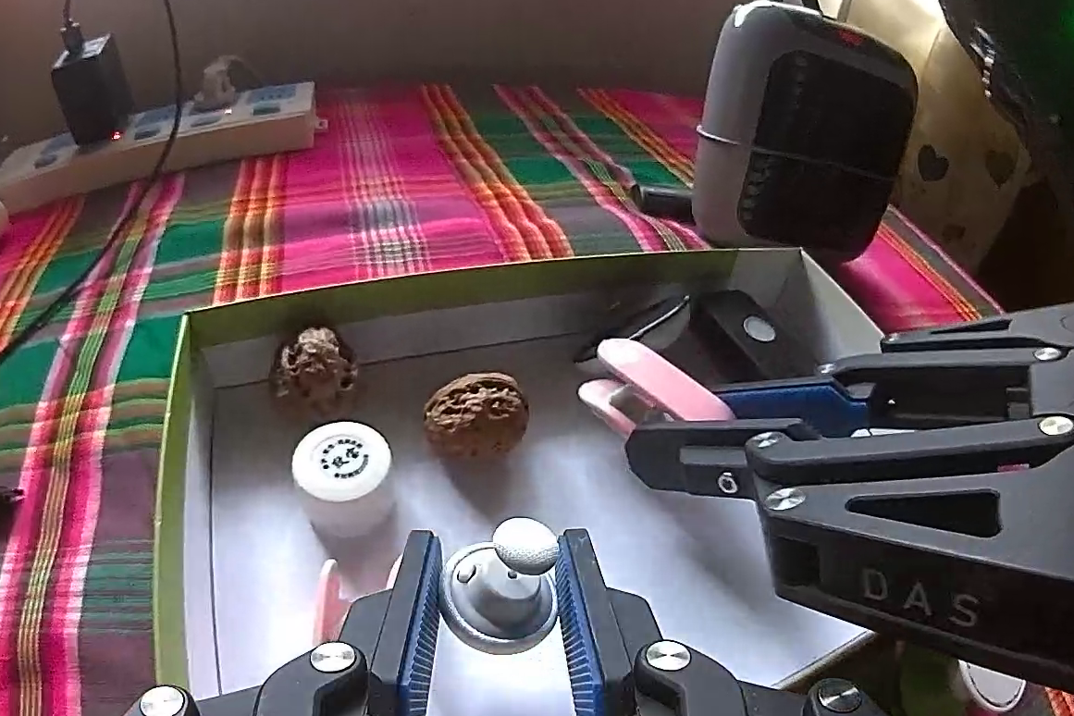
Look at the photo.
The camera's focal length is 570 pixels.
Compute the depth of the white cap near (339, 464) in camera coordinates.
14.3 centimetres from the camera.
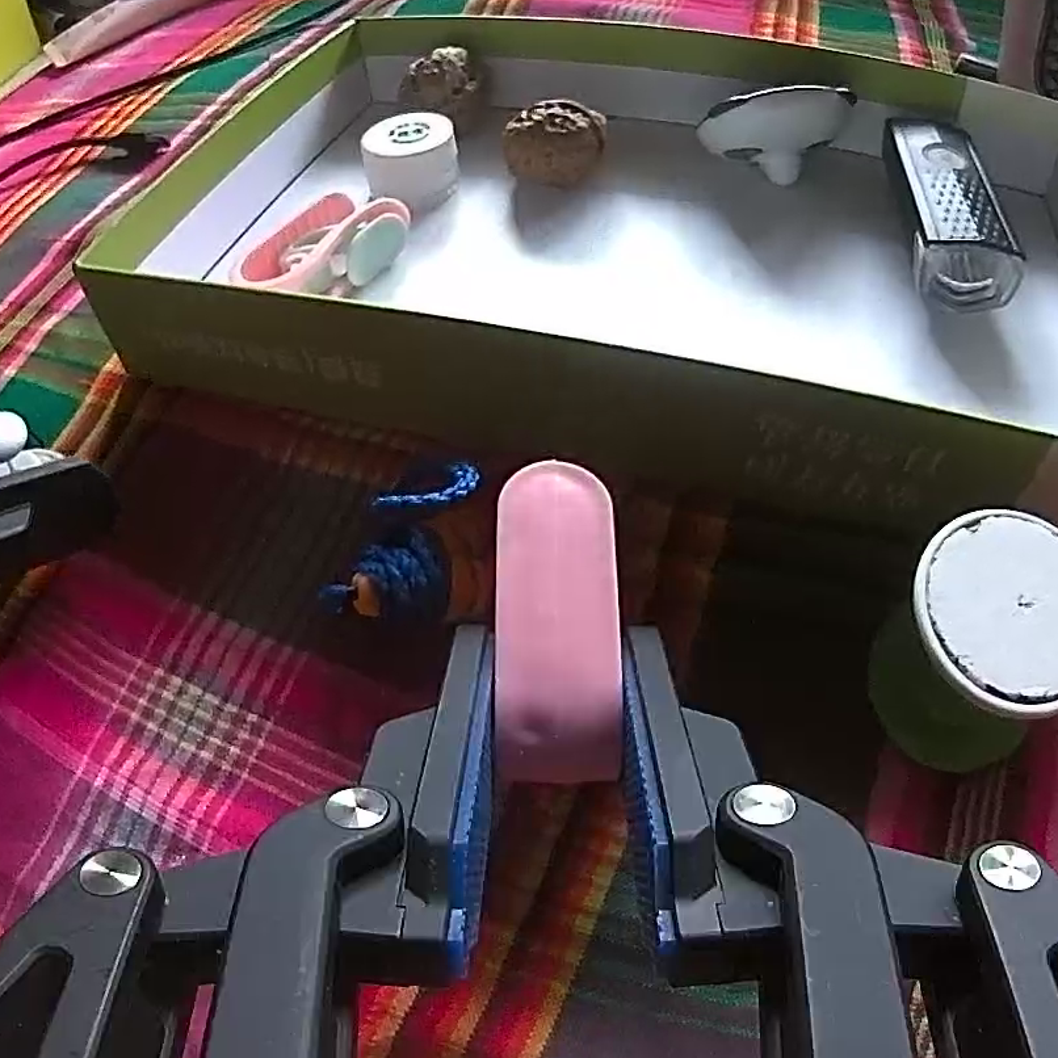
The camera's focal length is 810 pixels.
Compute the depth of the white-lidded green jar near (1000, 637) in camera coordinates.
9.8 centimetres from the camera.
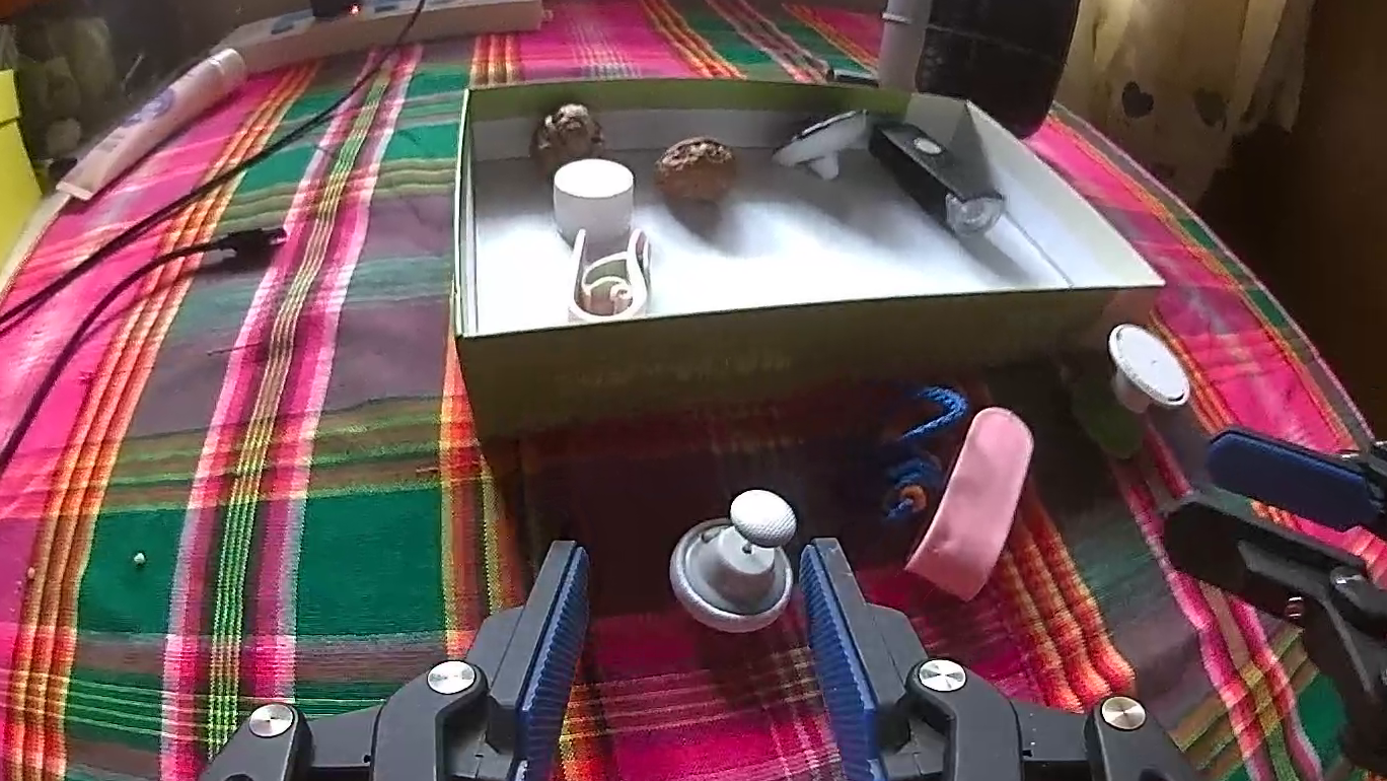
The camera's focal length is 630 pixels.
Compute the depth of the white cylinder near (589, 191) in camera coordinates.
19.3 centimetres from the camera.
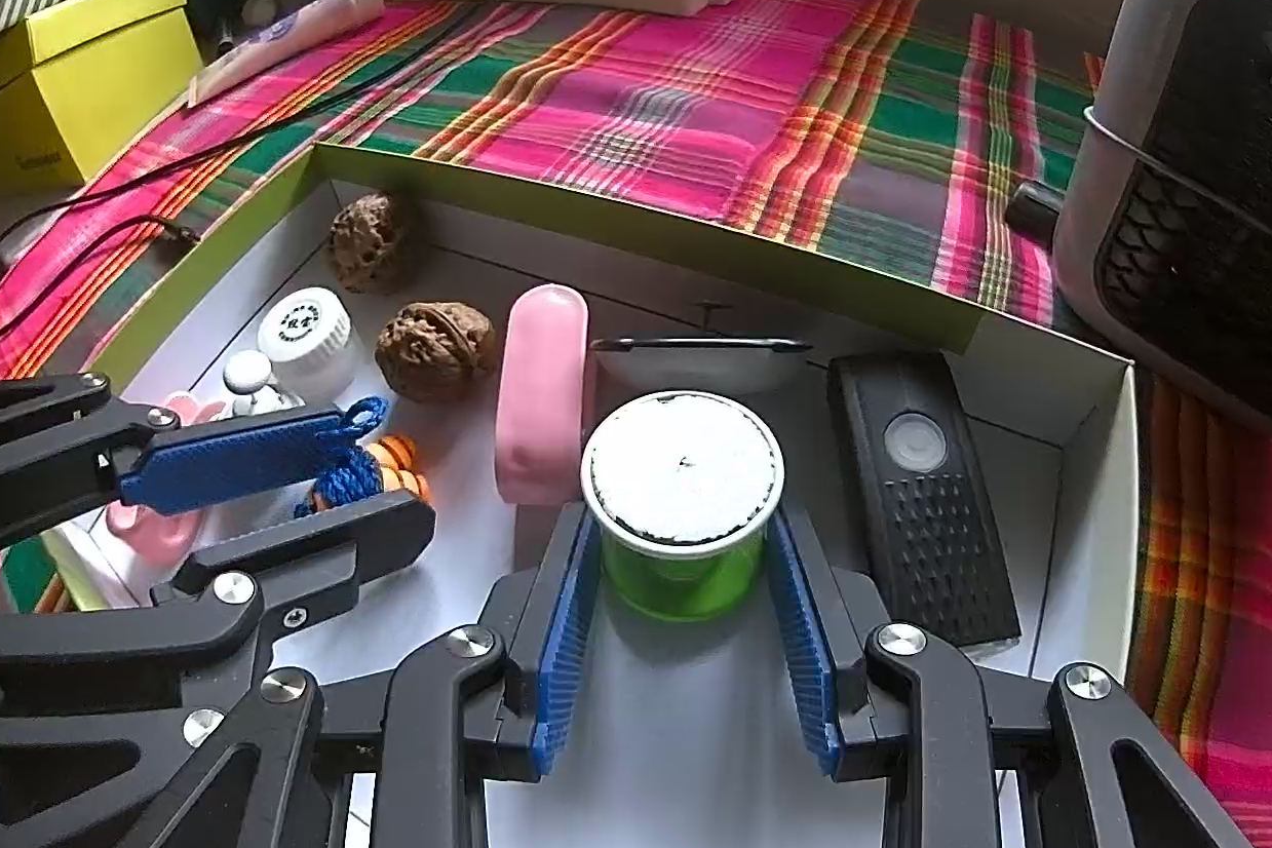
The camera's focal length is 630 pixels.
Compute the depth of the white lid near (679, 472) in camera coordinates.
10.3 centimetres from the camera.
